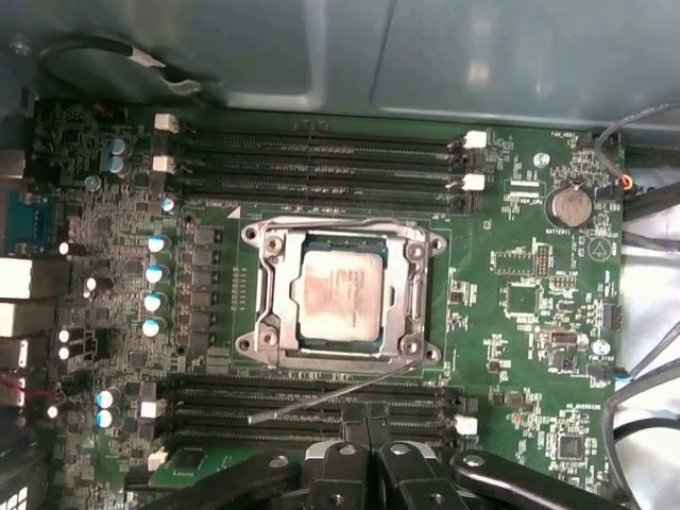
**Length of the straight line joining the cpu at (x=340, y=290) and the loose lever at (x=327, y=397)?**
I get 5.4 cm.

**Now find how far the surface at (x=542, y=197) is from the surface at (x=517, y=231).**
Approximately 2.2 cm.

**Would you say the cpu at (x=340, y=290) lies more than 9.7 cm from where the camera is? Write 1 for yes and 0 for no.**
1

